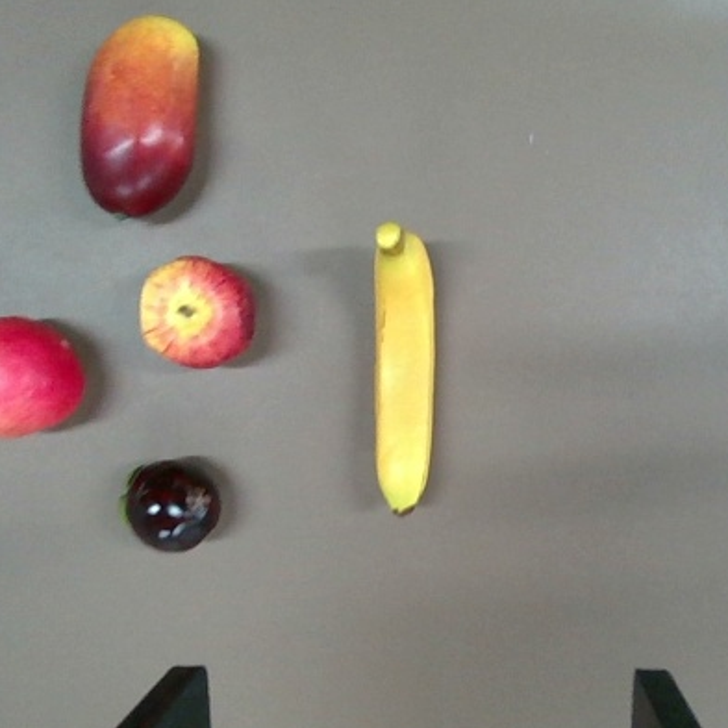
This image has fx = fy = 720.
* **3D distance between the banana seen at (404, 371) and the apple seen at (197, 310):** 131 mm
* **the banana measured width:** 40 mm
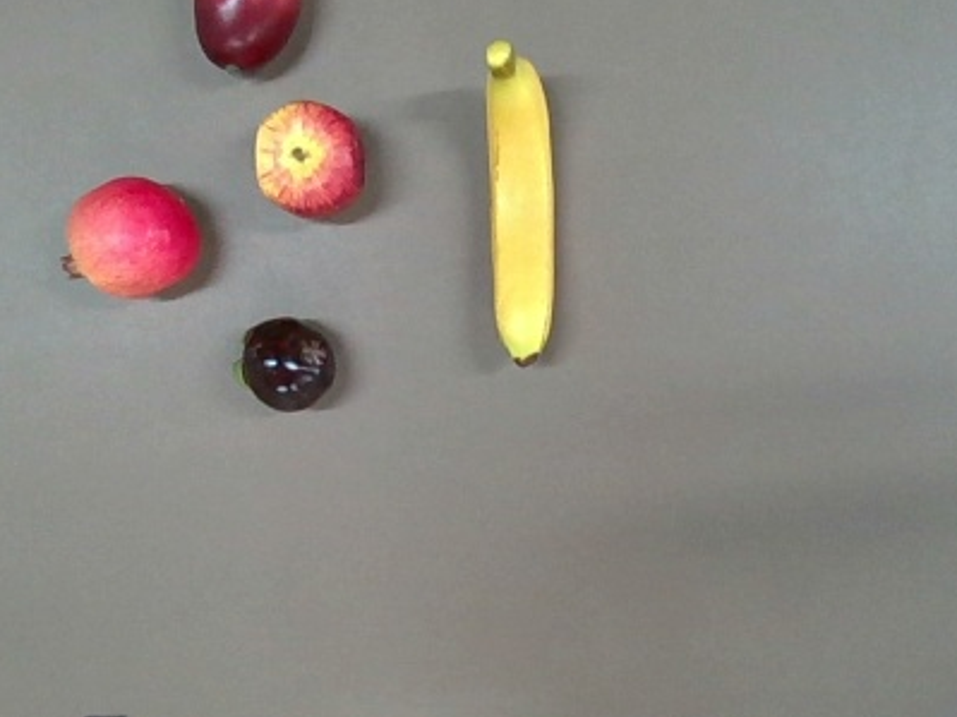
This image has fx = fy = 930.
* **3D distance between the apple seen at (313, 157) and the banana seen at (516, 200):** 126 mm
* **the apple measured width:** 65 mm
